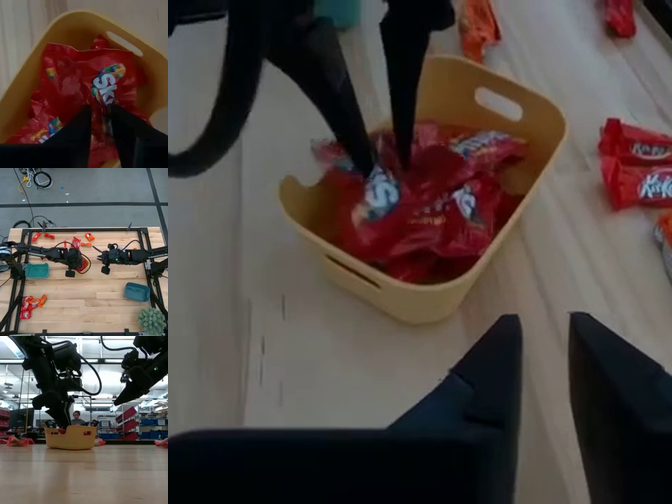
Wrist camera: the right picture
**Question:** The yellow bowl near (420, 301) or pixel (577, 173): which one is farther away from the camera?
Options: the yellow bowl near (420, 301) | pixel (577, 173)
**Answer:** pixel (577, 173)

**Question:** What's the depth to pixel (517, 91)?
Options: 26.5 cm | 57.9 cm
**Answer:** 26.5 cm

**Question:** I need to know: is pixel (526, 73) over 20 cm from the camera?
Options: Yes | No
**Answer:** Yes

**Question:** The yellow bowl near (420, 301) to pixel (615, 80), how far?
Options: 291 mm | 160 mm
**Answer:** 291 mm

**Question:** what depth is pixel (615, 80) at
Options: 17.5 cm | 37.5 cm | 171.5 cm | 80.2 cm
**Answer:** 37.5 cm

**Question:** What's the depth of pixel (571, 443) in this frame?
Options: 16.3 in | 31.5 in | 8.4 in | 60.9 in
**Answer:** 8.4 in

